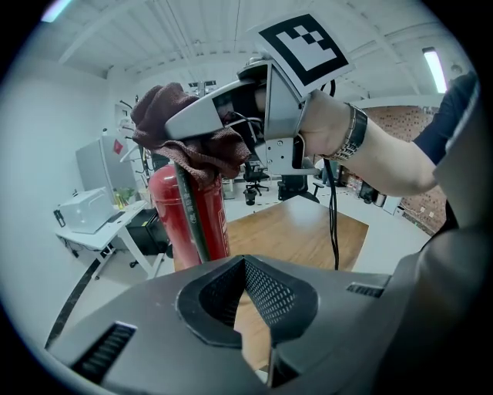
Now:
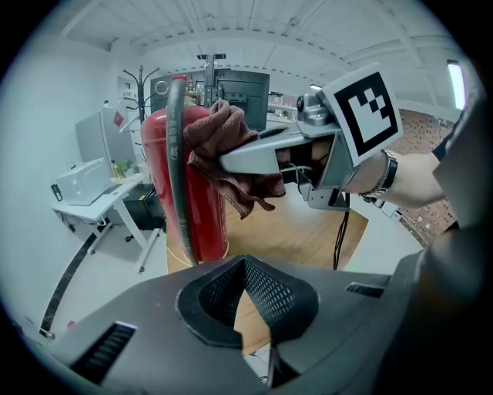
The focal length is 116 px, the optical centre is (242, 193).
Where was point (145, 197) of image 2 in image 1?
[148, 223]
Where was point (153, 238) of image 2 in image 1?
[158, 263]
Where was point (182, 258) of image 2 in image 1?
hidden
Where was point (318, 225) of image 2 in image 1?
[319, 239]
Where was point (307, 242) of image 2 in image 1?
[310, 257]
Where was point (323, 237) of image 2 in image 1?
[325, 249]
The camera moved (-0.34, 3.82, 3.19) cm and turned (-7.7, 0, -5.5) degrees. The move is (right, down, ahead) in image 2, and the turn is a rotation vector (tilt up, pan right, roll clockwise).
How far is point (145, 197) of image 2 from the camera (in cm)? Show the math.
In image 1: (148, 223)
Lens distortion: too large to triangulate
Depth ≈ 104.8 cm
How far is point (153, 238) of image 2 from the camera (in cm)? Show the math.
In image 1: (158, 263)
Lens distortion: too large to triangulate
Depth ≈ 109.3 cm
